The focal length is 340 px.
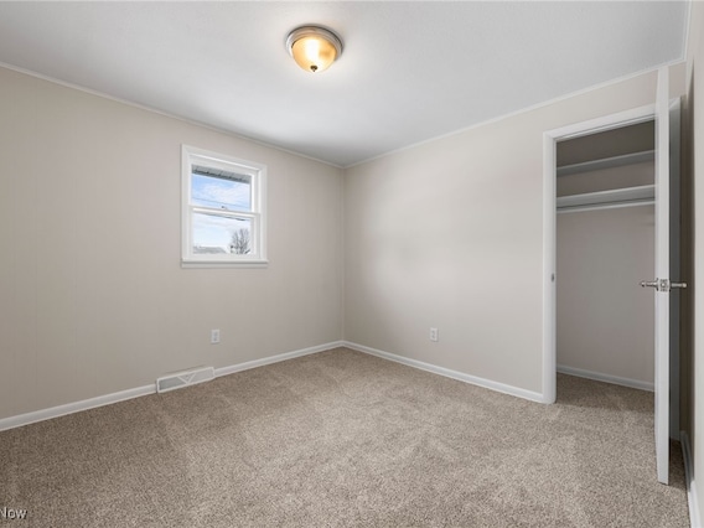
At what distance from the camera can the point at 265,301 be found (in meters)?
3.70

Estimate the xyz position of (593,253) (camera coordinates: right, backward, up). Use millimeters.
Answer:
(2347, -3284, 103)

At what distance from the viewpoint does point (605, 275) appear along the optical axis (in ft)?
10.5

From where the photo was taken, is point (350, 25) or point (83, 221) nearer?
point (350, 25)

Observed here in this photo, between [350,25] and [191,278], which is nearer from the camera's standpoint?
[350,25]

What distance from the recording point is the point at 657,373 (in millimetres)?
1657

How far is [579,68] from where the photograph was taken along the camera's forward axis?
88.3 inches

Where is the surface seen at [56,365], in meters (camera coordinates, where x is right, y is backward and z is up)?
(-2.11, -2.45, -0.72)

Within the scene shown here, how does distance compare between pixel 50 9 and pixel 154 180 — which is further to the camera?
pixel 154 180

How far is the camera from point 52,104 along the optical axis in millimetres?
2433

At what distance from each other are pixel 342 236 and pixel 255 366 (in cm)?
192

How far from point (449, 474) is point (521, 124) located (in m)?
2.67

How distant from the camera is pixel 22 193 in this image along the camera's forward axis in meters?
2.32

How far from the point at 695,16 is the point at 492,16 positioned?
898 mm

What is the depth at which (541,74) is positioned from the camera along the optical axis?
232 cm

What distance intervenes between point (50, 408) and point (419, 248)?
330cm

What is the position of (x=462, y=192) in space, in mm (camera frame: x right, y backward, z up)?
(1058, -3224, 679)

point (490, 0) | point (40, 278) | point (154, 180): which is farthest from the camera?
point (154, 180)

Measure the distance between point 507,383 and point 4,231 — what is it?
388 centimetres

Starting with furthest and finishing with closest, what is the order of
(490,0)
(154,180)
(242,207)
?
(242,207)
(154,180)
(490,0)

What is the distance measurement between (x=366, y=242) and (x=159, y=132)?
2379 millimetres

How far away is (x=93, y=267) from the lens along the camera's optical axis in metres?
2.61

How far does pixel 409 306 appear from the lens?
146 inches
